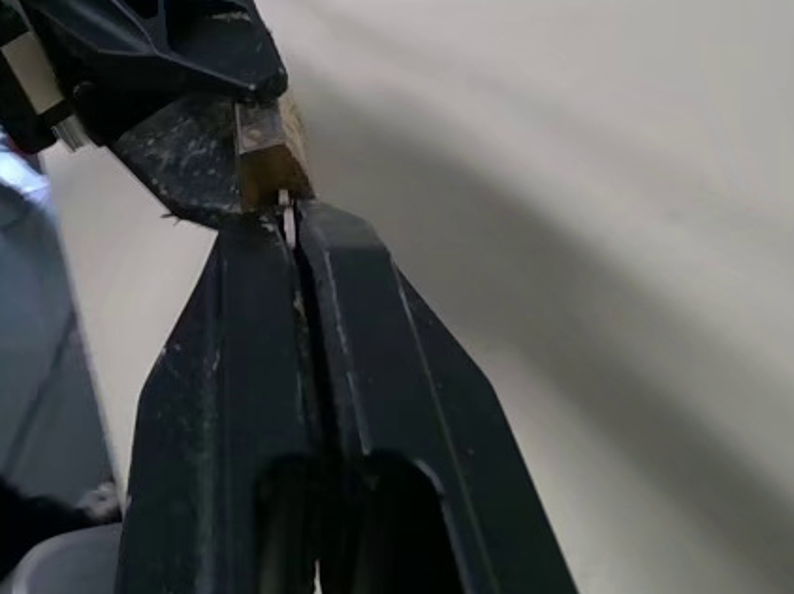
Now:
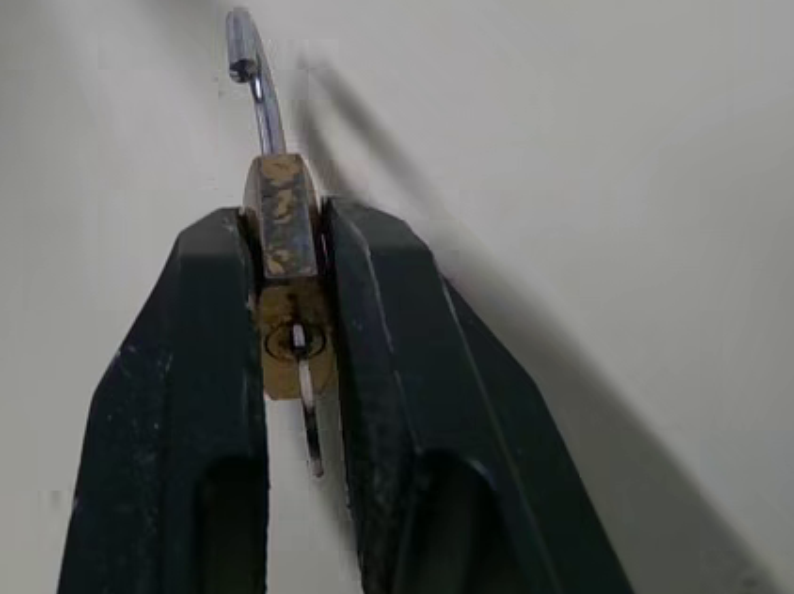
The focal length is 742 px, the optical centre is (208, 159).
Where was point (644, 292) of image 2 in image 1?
out of view
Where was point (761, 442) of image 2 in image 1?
out of view
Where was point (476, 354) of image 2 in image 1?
on the gripper
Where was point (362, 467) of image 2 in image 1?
on the gripper
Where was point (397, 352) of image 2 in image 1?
on the gripper
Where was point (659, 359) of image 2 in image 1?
out of view
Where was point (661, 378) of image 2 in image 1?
out of view
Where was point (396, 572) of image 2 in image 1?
on the gripper
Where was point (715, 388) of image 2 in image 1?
out of view
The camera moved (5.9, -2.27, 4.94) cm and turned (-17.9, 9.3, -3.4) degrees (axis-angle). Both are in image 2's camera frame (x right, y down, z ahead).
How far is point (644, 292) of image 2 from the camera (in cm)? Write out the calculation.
In image 1: out of view, so can't triangulate
Depth ~ 9.2 cm
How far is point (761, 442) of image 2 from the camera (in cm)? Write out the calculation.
In image 1: out of view, so can't triangulate
Depth ~ 8.1 cm
